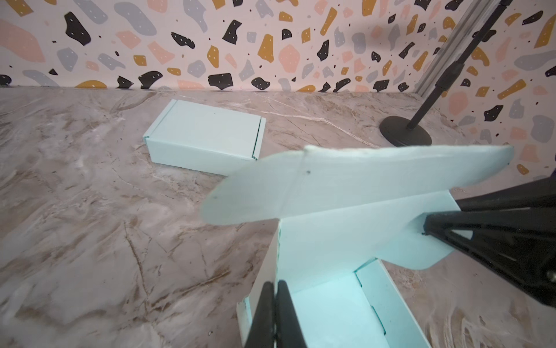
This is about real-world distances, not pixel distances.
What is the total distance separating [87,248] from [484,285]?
0.494 metres

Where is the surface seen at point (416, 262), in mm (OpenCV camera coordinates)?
(137, 71, 189)

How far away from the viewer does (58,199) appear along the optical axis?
23.7cm

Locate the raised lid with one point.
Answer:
(360,177)

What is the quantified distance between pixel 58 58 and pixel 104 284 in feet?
1.353

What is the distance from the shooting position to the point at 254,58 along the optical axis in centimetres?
46.0

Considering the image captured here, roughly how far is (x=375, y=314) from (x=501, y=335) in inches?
6.39

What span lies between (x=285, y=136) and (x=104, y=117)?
0.317 meters

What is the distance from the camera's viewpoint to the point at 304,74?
52.4cm

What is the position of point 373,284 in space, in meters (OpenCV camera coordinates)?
(0.108, 0.104, 0.213)

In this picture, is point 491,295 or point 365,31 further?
point 365,31

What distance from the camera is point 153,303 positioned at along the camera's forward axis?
19.2 cm

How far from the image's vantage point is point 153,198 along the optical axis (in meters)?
0.259

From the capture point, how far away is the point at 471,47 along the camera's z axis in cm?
33.3

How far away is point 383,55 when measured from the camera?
0.555 m

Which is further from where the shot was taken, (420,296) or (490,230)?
(420,296)

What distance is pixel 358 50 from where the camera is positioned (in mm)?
521

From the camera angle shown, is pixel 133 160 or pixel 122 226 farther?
pixel 133 160
